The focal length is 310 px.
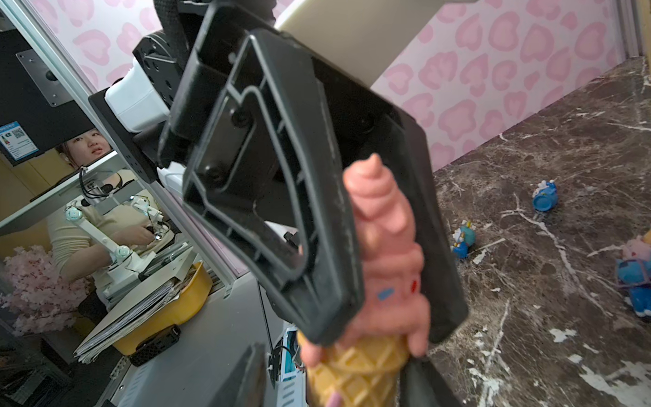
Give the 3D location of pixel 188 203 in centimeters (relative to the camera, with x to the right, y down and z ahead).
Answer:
(-4.9, 0.0, 11.1)

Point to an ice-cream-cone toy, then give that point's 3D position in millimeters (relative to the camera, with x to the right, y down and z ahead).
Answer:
(350, 384), at (6, 41, 77)

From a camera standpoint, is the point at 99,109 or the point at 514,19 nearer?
the point at 99,109

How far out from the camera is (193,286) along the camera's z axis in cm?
73.2

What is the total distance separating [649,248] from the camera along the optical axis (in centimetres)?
28.6

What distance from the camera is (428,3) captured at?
0.358 feet

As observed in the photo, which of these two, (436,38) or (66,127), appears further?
(66,127)

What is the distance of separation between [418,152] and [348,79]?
0.121 ft

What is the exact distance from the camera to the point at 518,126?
0.64 meters

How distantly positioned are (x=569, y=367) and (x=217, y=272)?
690mm

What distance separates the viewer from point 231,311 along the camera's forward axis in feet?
2.20

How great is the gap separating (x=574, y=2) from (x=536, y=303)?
0.62 meters

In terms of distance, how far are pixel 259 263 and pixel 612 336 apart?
35.6cm

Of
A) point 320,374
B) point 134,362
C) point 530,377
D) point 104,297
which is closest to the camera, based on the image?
point 320,374

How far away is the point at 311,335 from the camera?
67 millimetres

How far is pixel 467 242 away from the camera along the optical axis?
0.44m

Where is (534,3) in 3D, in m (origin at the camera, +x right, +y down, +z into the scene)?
(0.431, -0.385, 0.607)

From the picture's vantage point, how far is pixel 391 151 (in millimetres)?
123
